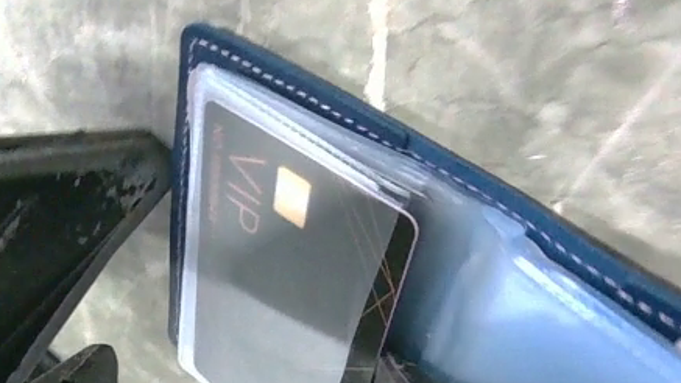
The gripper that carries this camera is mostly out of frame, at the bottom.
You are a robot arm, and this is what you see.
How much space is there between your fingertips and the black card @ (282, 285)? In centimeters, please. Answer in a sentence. Measured at the fingertips, my distance to the black card @ (282, 285) is 2.0 cm.
